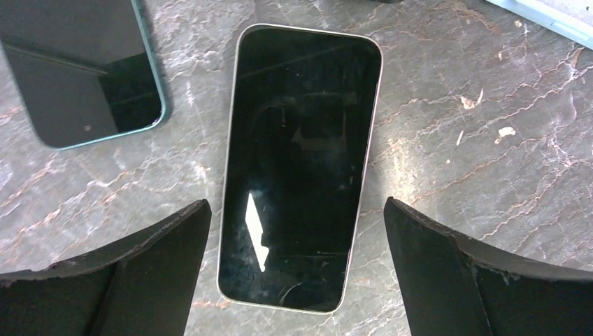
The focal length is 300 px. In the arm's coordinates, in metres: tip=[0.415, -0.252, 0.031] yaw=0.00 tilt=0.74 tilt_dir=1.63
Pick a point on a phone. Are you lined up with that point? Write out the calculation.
Phone: at (308, 71)
Spot straight below the gripper: (299, 200)
Offset right in the image ≈ 0.004 m
Offset up in the image ≈ 0.065 m
Image right, in the arm's axes = (cos(yaw), sin(yaw)) = (cos(0.00), sin(0.00)) = (1.000, 0.000)
Image up, in the arm's axes = (-sin(yaw), cos(yaw)) = (0.000, 1.000)
Move = offset right × image right + offset up × image up = 0.004 × (1.000, 0.000) + 0.065 × (0.000, 1.000) = (0.004, 0.065) m
New position = tip + move = (0.415, -0.252) + (0.004, 0.065) = (0.419, -0.187) m
Distance to move = √(0.004² + 0.065²) = 0.065 m
Lined up (within 0.02 m)? 0.065 ≥ 0.02, so no
